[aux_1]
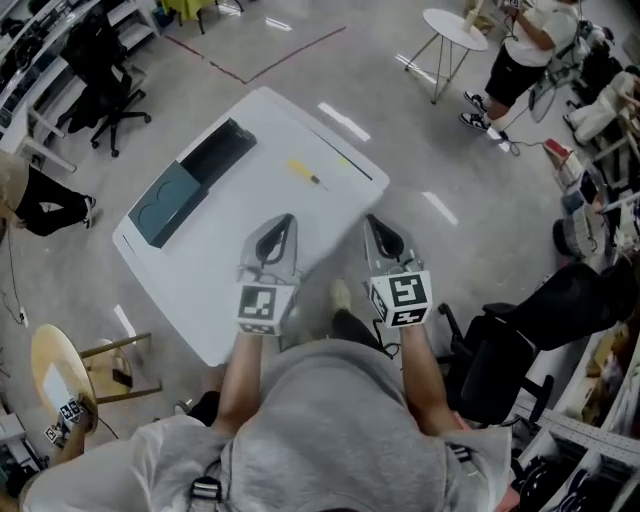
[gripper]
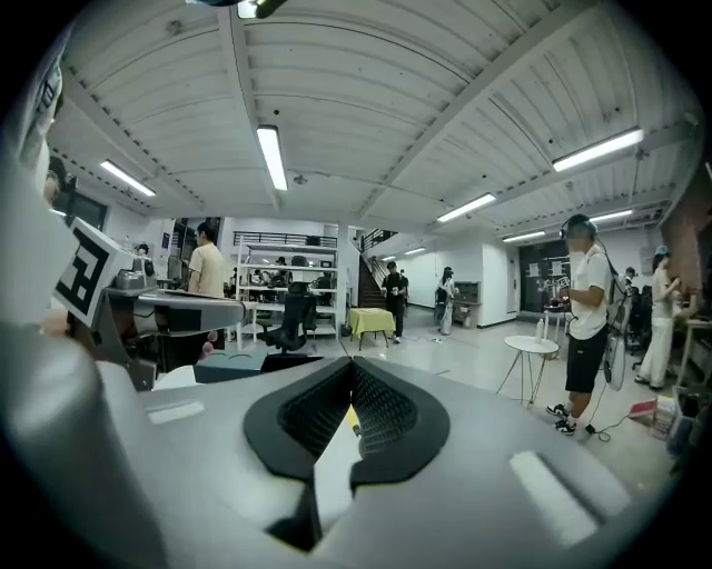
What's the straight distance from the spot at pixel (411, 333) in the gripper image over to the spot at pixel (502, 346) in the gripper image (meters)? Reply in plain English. roughly 2.02 meters
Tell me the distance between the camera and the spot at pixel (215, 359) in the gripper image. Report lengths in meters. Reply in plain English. About 0.46 meters.
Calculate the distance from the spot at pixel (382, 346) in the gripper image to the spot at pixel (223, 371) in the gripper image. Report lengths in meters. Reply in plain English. Estimated: 2.92 meters.
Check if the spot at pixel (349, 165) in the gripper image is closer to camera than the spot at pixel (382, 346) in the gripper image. yes
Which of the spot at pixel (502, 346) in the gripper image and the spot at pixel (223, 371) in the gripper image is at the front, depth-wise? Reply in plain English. The spot at pixel (223, 371) in the gripper image is nearer.
